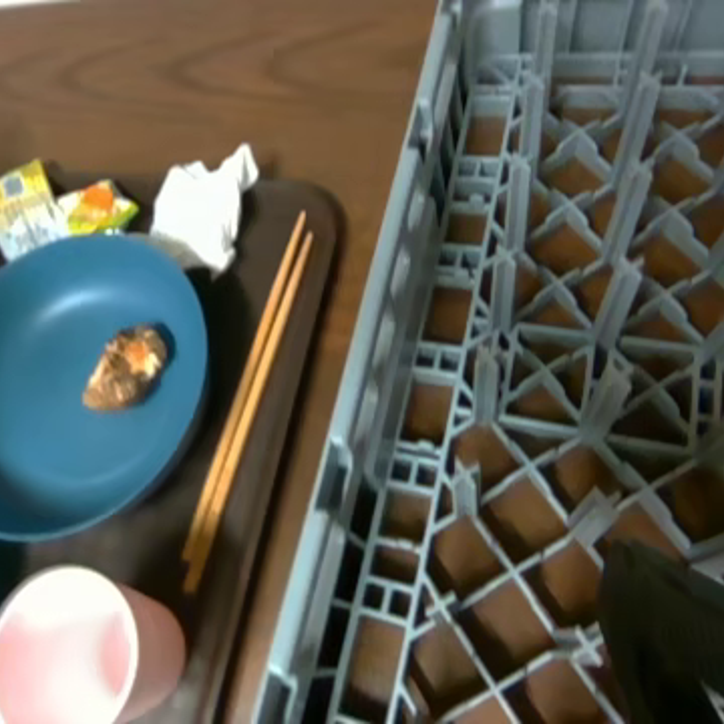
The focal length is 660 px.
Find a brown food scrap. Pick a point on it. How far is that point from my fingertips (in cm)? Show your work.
Where the fingertips would meet: at (265, 598), depth ~ 9.5 cm
Brown food scrap: at (133, 360), depth ~ 42.4 cm
Ahead = object depth - fingertip depth = 42.4 - 9.5 = 32.9 cm
Right of the fingertips ~ -8.6 cm
Down from the fingertips ~ -3.3 cm
Distance = sqrt(ahead**2 + right**2 + down**2) = sqrt(32.9**2 + (-8.6)**2 + (-3.3)**2) = 34.2 cm
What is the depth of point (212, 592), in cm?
36.6
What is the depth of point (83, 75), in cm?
59.0
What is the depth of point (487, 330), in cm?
36.6
